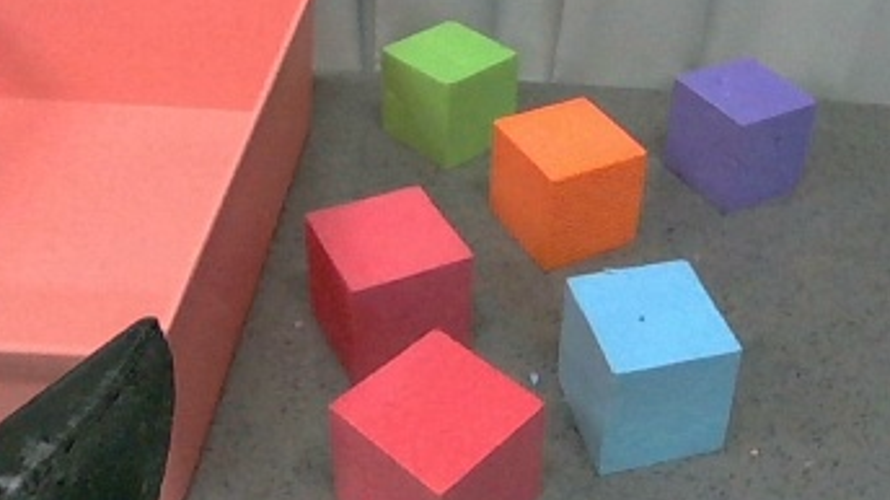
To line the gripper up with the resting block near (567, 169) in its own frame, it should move 1 inch to the right and 8 inches down.
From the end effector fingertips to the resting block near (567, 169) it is 17 inches.
